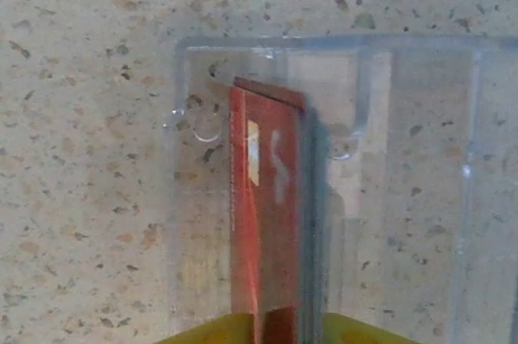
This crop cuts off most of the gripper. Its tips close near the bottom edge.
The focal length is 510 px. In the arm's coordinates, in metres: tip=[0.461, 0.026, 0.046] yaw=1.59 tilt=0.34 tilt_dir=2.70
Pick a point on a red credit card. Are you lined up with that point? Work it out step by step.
Red credit card: at (269, 168)
Spot straight below the gripper: (280, 337)
Offset right in the image ≈ -0.001 m
Offset up in the image ≈ 0.032 m
Image right, in the arm's axes = (cos(yaw), sin(yaw)) = (cos(1.59), sin(1.59)) = (-0.019, 1.000)
Image up, in the arm's axes = (-sin(yaw), cos(yaw)) = (-1.000, -0.019)
Move = offset right × image right + offset up × image up = -0.001 × (-0.019, 1.000) + 0.032 × (-1.000, -0.019) = (-0.032, -0.002) m
Target = tip + move = (0.461, 0.026) + (-0.032, -0.002) = (0.429, 0.024) m
Distance to move = √((-0.032)² + (-0.002)²) = 0.032 m
Lined up (within 0.02 m)? 0.032 ≥ 0.02, so no
